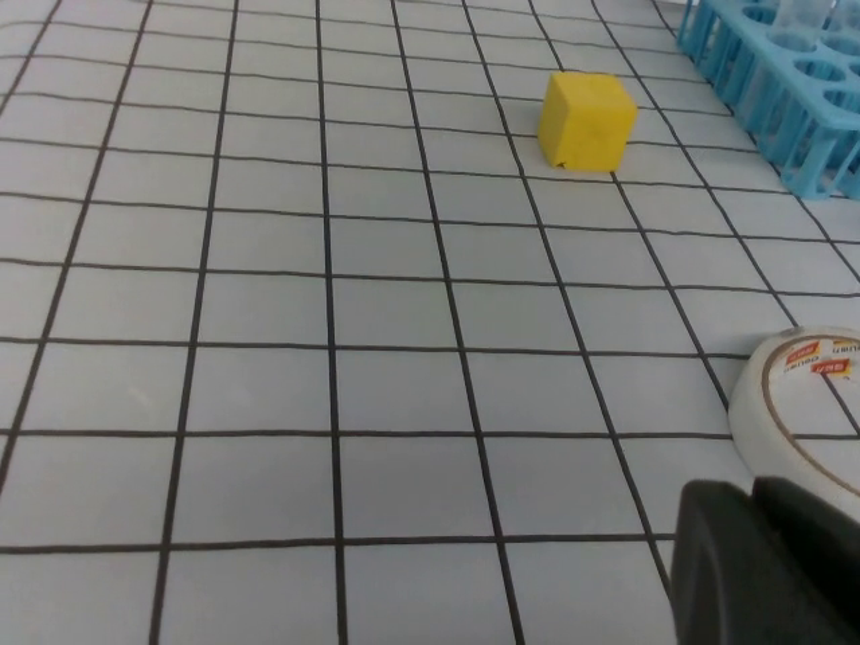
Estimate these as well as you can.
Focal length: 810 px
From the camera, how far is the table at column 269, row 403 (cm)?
Roughly 29.1 cm.

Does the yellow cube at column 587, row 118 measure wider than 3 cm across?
Yes.

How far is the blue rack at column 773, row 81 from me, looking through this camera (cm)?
Roughly 46.7 cm.

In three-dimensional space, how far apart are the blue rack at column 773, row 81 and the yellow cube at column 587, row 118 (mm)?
Roughly 126 mm.

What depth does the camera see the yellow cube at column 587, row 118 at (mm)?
Roughly 421 mm.

